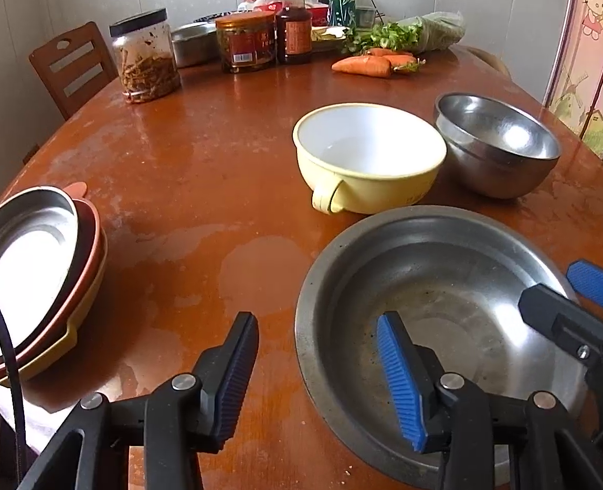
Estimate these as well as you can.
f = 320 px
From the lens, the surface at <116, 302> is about 0.187 metres away.
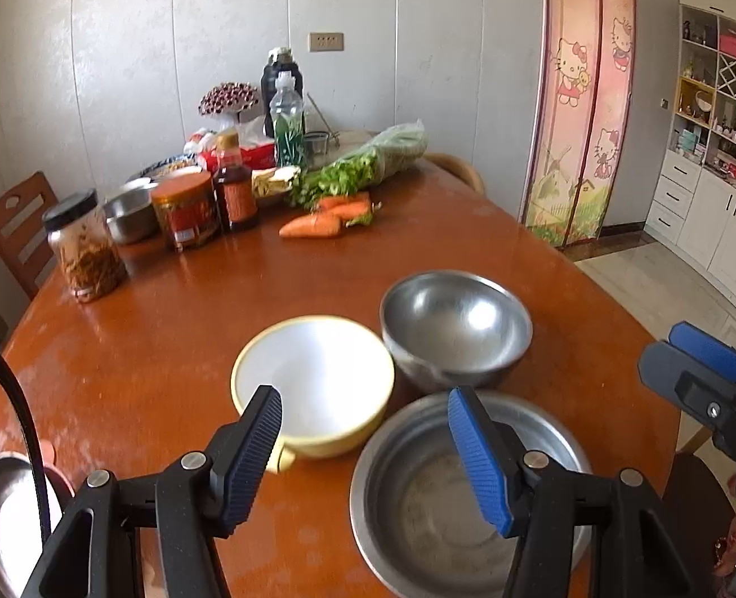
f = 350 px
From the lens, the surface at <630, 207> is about 2.058 metres away.
